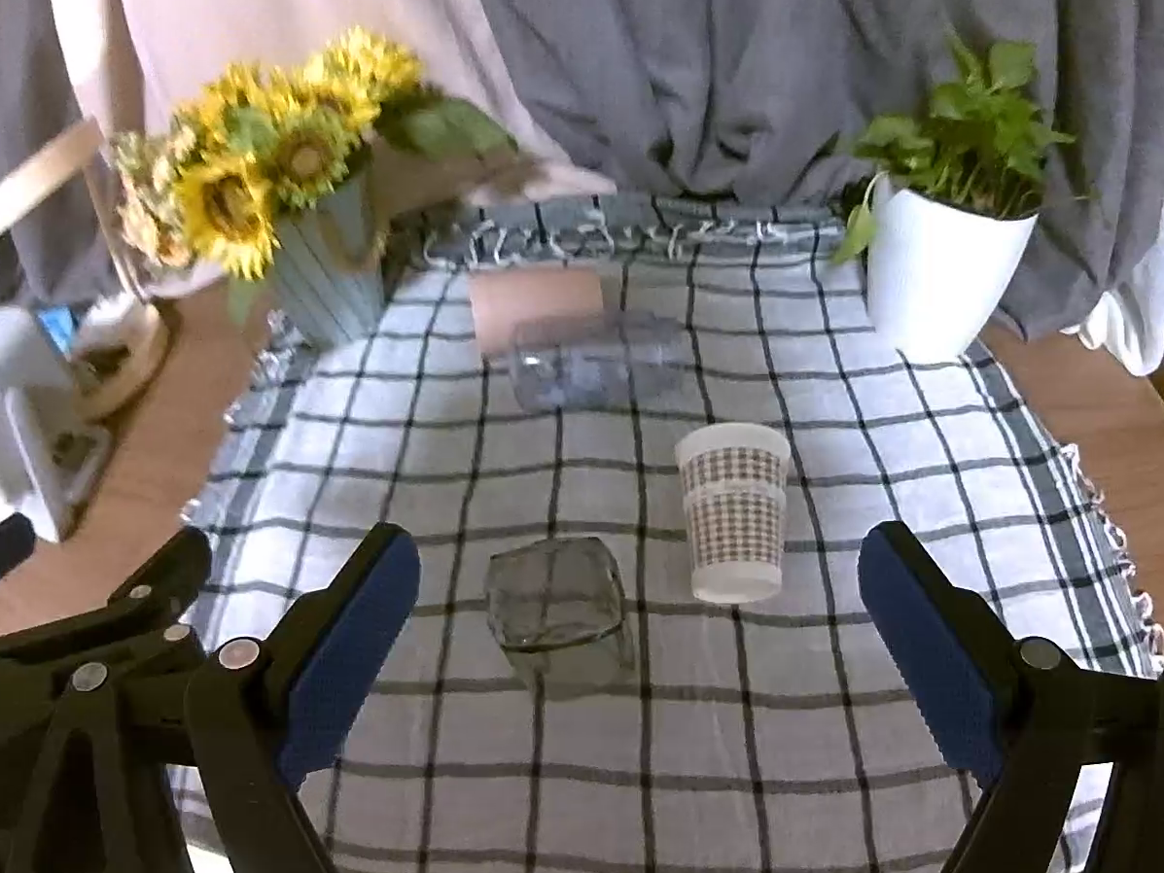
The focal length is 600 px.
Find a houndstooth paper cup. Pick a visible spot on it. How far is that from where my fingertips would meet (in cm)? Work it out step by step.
Where the fingertips would meet: at (641, 532), depth ≈ 12.9 cm
Houndstooth paper cup: at (734, 470), depth ≈ 33.2 cm
Ahead = object depth − fingertip depth = 33.2 − 12.9 = 20.3 cm
Right of the fingertips ≈ 5.4 cm
Down from the fingertips ≈ 2.1 cm
Straight-line distance = √(ahead² + right² + down²) = √(20.3² + 5.4² + 2.1²) = 21.1 cm
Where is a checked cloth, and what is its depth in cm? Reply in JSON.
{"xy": [761, 790], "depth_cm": 25.1}
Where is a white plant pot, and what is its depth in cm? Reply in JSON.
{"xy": [939, 263], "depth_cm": 40.3}
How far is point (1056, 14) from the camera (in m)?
0.34
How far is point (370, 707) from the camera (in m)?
0.28
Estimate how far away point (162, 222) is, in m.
0.32
